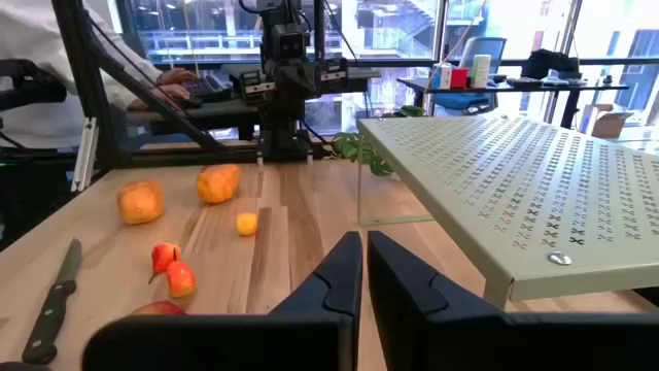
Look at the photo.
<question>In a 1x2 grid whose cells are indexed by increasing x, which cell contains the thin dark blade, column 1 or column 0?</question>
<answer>Column 0.</answer>
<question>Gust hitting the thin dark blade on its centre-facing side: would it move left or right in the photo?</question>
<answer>Left.</answer>
